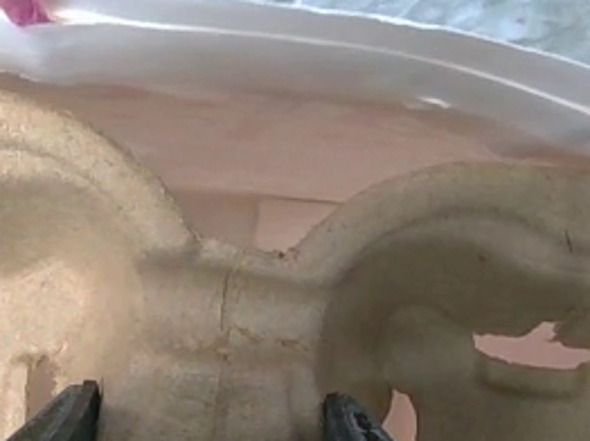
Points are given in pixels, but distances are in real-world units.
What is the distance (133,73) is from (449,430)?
3.62 inches

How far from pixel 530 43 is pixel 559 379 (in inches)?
9.74

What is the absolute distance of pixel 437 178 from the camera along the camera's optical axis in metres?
0.14

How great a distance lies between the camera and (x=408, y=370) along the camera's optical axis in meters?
0.17

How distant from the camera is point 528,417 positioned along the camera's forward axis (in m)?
0.17

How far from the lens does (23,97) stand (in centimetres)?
13.2

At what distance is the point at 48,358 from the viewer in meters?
0.15

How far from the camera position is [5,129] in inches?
5.09

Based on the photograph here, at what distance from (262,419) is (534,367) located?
0.07 meters

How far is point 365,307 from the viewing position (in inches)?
6.04

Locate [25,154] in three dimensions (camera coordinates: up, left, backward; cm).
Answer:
(1.0, 4.0, -13.1)

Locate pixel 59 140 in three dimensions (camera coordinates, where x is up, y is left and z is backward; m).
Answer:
(0.012, 0.035, -0.131)

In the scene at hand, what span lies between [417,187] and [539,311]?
35 mm

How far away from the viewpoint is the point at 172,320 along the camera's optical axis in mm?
132

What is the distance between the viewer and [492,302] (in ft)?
0.51

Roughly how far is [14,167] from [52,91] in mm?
16

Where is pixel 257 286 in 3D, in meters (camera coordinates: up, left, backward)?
(-0.010, 0.006, -0.134)
